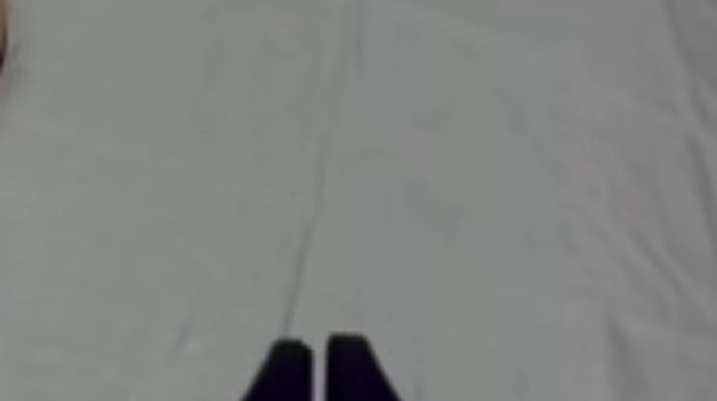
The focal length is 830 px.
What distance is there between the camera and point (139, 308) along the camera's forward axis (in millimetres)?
298

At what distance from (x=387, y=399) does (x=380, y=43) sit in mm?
370

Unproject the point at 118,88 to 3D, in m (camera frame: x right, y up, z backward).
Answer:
(-0.112, 0.052, -0.373)

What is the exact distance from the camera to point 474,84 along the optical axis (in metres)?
0.442

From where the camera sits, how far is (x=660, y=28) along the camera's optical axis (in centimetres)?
54.6

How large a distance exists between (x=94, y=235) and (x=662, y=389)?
243 millimetres

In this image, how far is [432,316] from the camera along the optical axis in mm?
328

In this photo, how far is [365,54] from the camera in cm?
43.5

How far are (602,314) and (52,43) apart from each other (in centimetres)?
28.9

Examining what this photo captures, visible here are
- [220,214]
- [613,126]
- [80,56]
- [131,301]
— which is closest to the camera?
[131,301]

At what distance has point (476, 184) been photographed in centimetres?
38.9

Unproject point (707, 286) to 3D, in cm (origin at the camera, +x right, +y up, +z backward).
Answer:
(17.1, -4.3, -38.2)

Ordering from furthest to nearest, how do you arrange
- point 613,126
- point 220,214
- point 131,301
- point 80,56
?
point 613,126 → point 80,56 → point 220,214 → point 131,301

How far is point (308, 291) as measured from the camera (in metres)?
0.321

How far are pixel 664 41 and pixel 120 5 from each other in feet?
1.168

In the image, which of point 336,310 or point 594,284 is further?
point 594,284

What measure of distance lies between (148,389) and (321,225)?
10.6cm

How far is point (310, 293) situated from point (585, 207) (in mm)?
153

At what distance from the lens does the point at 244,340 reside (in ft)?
0.983

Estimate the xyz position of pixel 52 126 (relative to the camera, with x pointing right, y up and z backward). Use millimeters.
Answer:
(-135, 32, -348)

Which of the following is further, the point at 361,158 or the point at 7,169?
the point at 361,158

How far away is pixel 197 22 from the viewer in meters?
0.420

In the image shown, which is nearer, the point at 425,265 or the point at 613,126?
the point at 425,265
